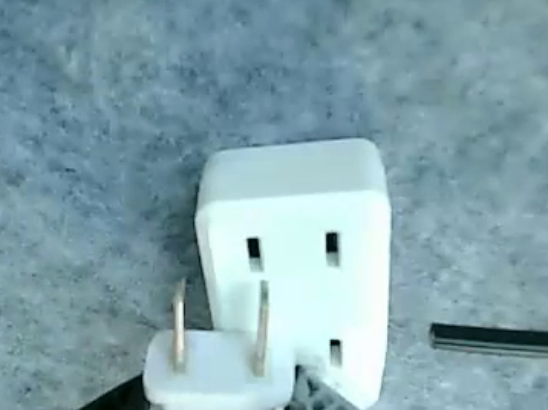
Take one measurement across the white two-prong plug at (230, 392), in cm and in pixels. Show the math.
True size ~ 2.6 cm
Opposite edges: (146, 392), (291, 392)
Size in the image = 291 - 146 = 145 px
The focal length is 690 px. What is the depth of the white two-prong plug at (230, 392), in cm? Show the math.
Distance from the camera = focal length * true size / size in the image = 690 * 2.6 / 145 = 12.4 cm
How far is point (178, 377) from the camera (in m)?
0.123
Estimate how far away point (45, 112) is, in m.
0.120
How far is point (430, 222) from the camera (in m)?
0.125
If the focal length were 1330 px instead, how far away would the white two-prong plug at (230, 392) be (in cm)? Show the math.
Distance from the camera = focal length * true size / size in the image = 1330 * 2.6 / 145 = 23.8 cm
